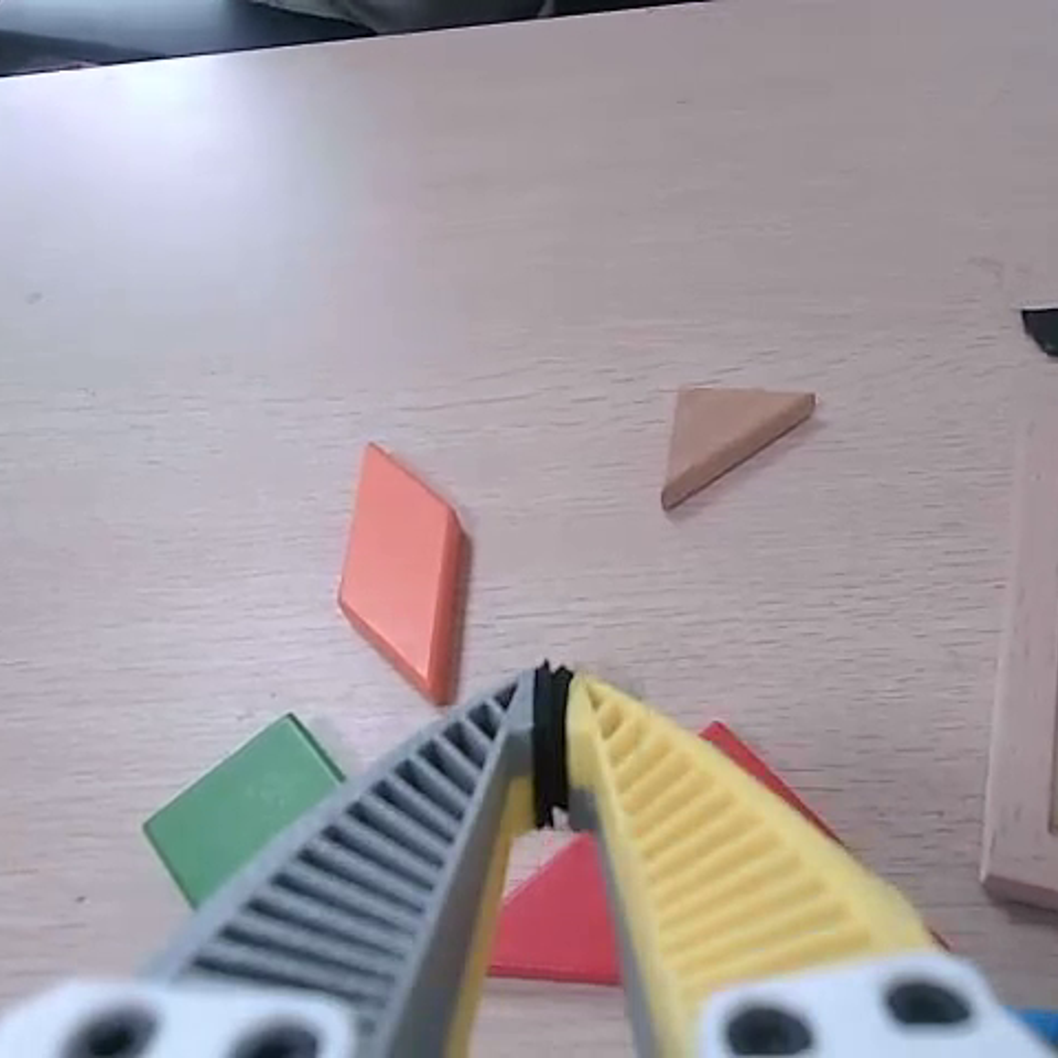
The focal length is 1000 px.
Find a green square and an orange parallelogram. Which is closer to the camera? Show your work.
Green square: at (243, 807), depth ≈ 20.1 cm
Orange parallelogram: at (404, 569), depth ≈ 22.9 cm
Depths: 20.1 < 22.9
Closer to the camera: green square
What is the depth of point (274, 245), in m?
0.316
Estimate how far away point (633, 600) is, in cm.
22.7
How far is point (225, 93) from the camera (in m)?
0.369
